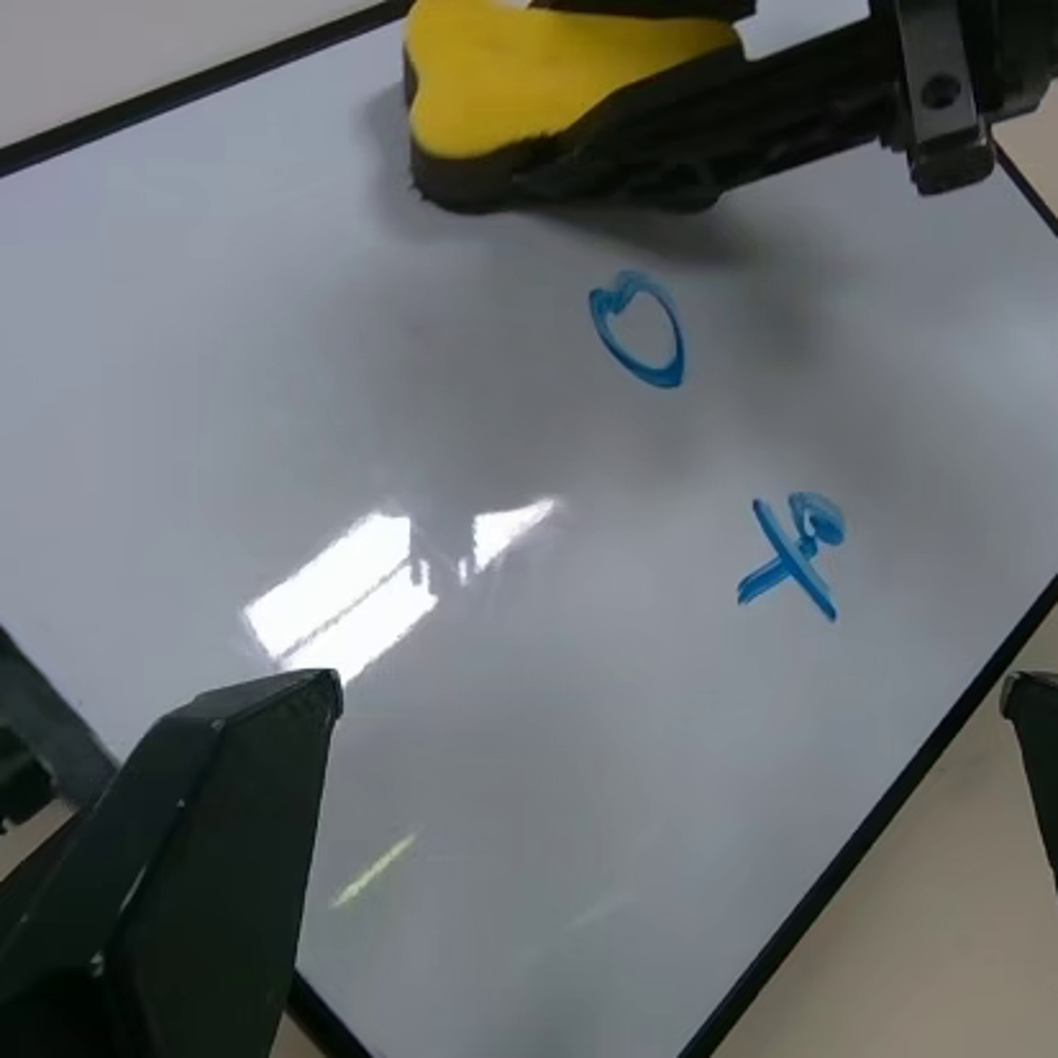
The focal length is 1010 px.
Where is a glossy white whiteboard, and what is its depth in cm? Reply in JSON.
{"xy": [236, 408], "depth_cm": 16.1}
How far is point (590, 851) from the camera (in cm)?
17.0
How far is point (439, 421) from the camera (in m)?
0.178
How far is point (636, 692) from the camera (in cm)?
18.2
